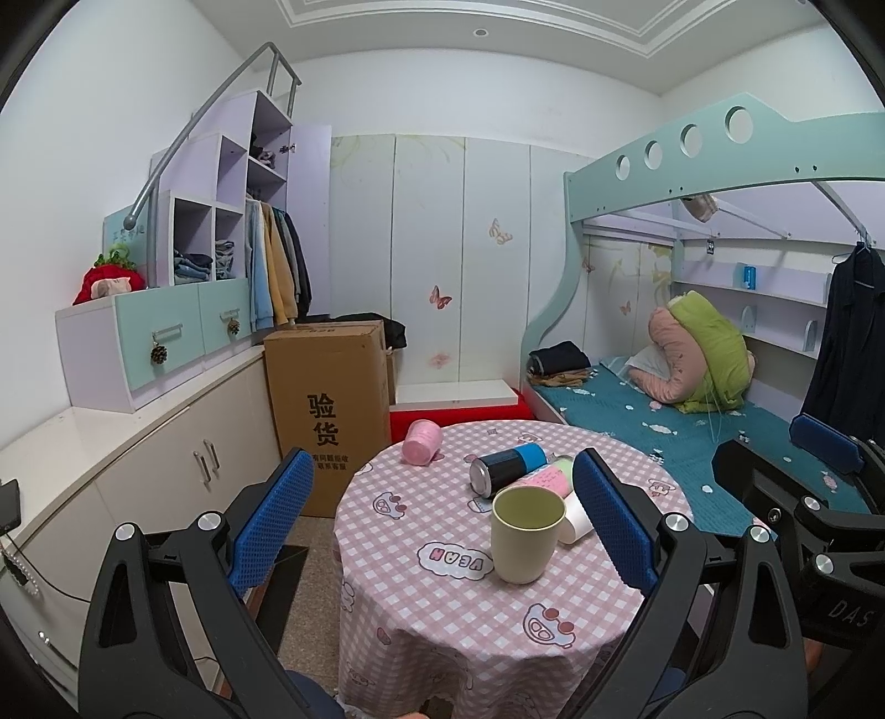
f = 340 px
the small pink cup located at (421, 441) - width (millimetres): 64
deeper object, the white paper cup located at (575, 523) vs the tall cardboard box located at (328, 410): tall cardboard box
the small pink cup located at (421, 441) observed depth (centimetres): 57.3
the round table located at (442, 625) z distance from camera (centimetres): 26.4
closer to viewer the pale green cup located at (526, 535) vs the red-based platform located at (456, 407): pale green cup
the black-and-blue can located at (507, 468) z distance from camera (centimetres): 47.4
